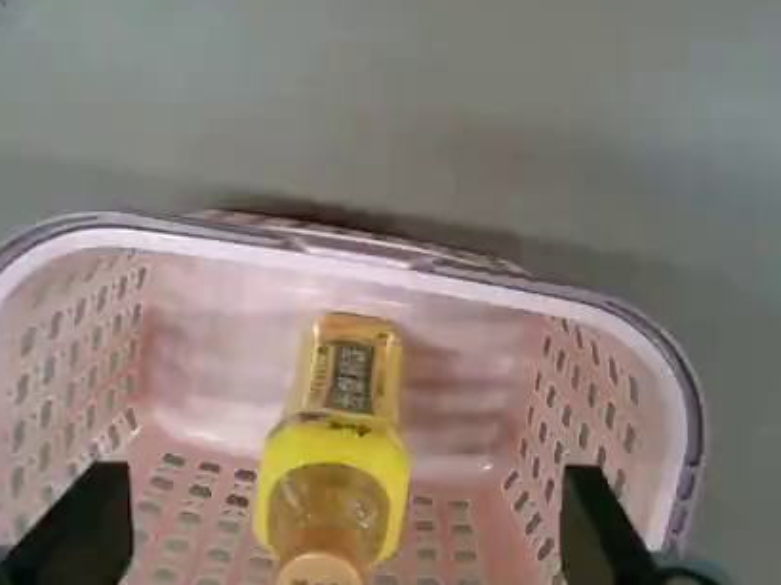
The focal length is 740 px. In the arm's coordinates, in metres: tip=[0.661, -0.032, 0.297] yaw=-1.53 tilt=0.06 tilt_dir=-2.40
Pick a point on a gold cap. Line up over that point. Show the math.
Gold cap: pixel (317, 582)
Where the gripper would land: (366, 235)
Gap right in the image: about -0.015 m
Gap up in the image: about -0.079 m
Image right, in the arm's axes = (cos(yaw), sin(yaw)) = (cos(-1.53), sin(-1.53)) = (0.041, -0.999)
Image up, in the arm's axes = (-sin(yaw), cos(yaw)) = (0.999, 0.041)
Move = gap right * image right + gap up * image up = -0.015 * (0.041, -0.999) + (-0.079) * (0.999, 0.041) = (-0.080, 0.012) m
Goal = tip + move = (0.661, -0.032) + (-0.080, 0.012) = (0.581, -0.020) m
Distance to move = sqrt((-0.080)^2 + 0.012^2) = 0.081 m
Lined up before moving (within 0.02 m)? 0.081 >= 0.02, so no
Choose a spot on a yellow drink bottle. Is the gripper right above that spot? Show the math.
Yellow drink bottle: pixel (334, 467)
Where the gripper would land: (366, 235)
Gap right in the image: about -0.011 m
Gap up in the image: about -0.060 m
Image right, in the arm's axes = (cos(yaw), sin(yaw)) = (cos(-1.53), sin(-1.53)) = (0.041, -0.999)
Image up, in the arm's axes = (-sin(yaw), cos(yaw)) = (0.999, 0.041)
Move = gap right * image right + gap up * image up = -0.011 * (0.041, -0.999) + (-0.060) * (0.999, 0.041) = (-0.060, 0.009) m
Goal = tip + move = (0.661, -0.032) + (-0.060, 0.009) = (0.601, -0.023) m
Distance to move = sqrt((-0.060)^2 + 0.009^2) = 0.061 m
Lined up (within 0.02 m)? 0.061 >= 0.02, so no
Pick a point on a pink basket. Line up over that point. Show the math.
Pink basket: pixel (126, 338)
Where the gripper would land: (366, 235)
Gap right in the image: about -0.138 m
Gap up in the image: about -0.051 m
Image right, in the arm's axes = (cos(yaw), sin(yaw)) = (cos(-1.53), sin(-1.53)) = (0.041, -0.999)
Image up, in the arm's axes = (-sin(yaw), cos(yaw)) = (0.999, 0.041)
Move = gap right * image right + gap up * image up = -0.138 * (0.041, -0.999) + (-0.051) * (0.999, 0.041) = (-0.057, 0.136) m
Goal = tip + move = (0.661, -0.032) + (-0.057, 0.136) = (0.604, 0.104) m
Distance to move = sqrt((-0.057)^2 + 0.136^2) = 0.147 m
Lined up before moving (within 0.02 m)? 0.147 >= 0.02, so no
